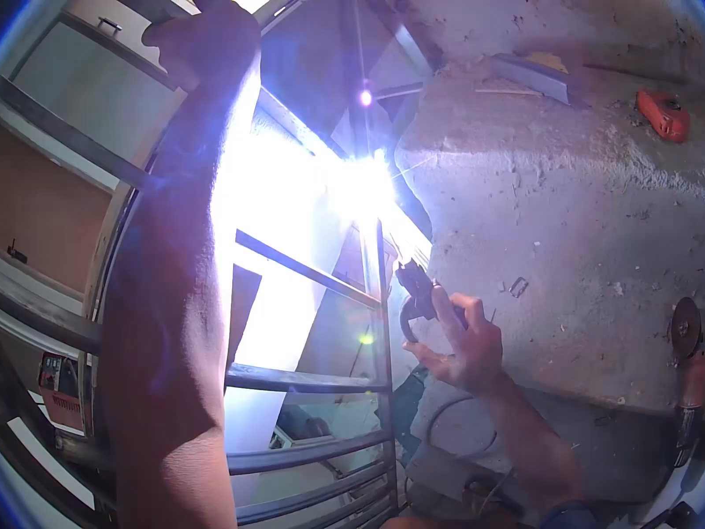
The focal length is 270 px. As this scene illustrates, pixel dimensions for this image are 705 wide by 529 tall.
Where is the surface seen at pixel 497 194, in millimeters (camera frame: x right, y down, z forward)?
(206, -102, 339)

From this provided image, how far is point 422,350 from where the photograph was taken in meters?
0.337

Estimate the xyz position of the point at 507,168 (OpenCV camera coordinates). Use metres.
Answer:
(0.193, -0.121, 0.284)

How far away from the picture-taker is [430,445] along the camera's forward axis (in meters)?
0.580

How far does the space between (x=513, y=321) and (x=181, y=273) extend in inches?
17.63

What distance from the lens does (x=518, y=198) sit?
323mm

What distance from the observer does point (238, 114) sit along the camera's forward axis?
0.568ft

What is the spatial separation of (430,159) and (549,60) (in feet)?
0.924

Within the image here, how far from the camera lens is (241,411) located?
1.737 ft

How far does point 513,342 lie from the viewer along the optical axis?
37.0cm

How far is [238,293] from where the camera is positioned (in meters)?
0.266

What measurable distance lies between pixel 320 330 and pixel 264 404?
228 millimetres

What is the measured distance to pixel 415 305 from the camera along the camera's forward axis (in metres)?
0.304

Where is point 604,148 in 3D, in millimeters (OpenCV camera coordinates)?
(288, -136, 186)

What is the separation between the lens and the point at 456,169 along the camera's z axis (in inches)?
13.32
